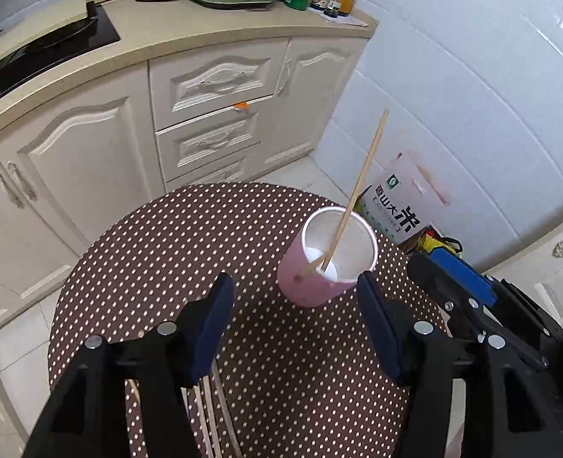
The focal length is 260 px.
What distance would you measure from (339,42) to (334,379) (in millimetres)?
929

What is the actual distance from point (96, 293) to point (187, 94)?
513 mm

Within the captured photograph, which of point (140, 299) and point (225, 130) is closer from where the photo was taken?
point (140, 299)

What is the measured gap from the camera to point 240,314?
11.63 inches

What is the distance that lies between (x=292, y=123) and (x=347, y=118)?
0.887 ft

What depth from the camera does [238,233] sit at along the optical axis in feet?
1.127

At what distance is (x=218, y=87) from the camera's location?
61.2 centimetres

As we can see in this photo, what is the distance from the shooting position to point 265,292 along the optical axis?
31.5 centimetres

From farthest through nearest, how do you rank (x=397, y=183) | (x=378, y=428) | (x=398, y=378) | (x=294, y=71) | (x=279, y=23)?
1. (x=397, y=183)
2. (x=294, y=71)
3. (x=279, y=23)
4. (x=378, y=428)
5. (x=398, y=378)

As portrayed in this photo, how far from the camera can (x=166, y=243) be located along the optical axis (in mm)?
312

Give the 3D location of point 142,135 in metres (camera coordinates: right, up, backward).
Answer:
(-0.356, 0.228, -0.574)

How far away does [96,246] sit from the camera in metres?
0.283

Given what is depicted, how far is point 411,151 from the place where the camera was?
91.9cm

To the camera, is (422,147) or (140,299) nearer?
(140,299)

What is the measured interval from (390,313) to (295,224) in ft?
0.940

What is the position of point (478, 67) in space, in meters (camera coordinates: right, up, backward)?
(0.621, 0.501, -0.544)

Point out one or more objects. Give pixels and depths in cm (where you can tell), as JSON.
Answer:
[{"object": "brown polka-dot tablecloth", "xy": [157, 272], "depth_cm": 29.4}, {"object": "pink paper cup", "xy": [328, 263]}]

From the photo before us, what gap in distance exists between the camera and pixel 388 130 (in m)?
0.955
